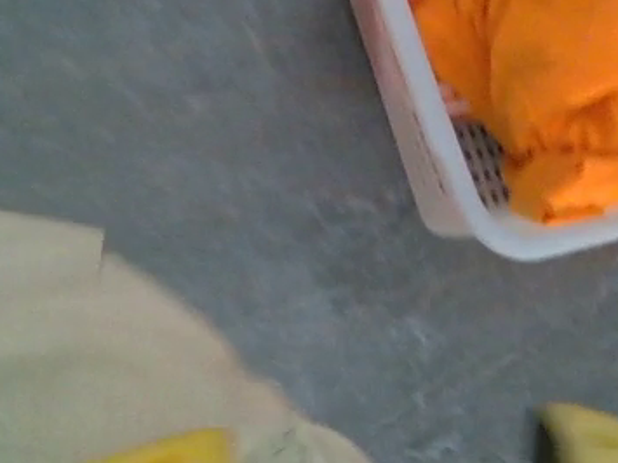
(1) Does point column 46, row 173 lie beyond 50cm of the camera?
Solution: Nope.
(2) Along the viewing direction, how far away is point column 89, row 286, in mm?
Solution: About 332mm.
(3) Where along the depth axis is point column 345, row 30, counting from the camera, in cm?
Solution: About 45.4cm.
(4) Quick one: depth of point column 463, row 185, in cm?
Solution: About 32.3cm.
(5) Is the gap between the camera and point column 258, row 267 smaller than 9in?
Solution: Nope.
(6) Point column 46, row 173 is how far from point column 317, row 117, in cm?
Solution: About 16.0cm.
